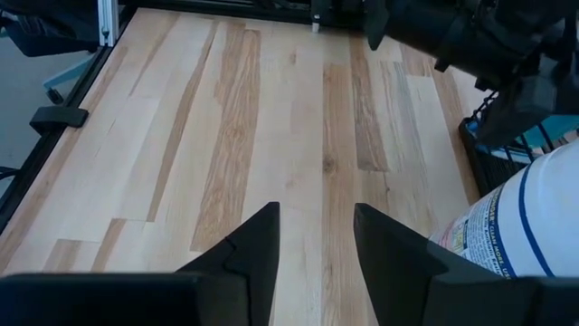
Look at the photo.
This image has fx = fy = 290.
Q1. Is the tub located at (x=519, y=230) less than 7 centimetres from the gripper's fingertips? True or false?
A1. false

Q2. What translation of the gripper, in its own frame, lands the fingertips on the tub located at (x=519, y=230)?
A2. 10.0 centimetres to the right, 2.3 centimetres down and 2.4 centimetres forward

